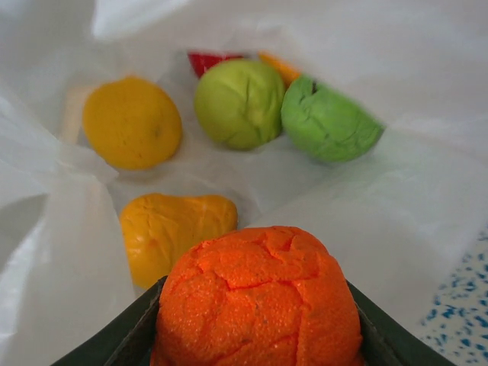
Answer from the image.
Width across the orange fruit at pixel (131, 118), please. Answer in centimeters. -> 7.4 centimeters
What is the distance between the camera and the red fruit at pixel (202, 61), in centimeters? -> 27.8 centimeters
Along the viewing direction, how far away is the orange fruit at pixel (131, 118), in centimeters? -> 23.1 centimeters
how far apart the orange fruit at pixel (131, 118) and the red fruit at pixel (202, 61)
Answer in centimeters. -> 9.3 centimeters
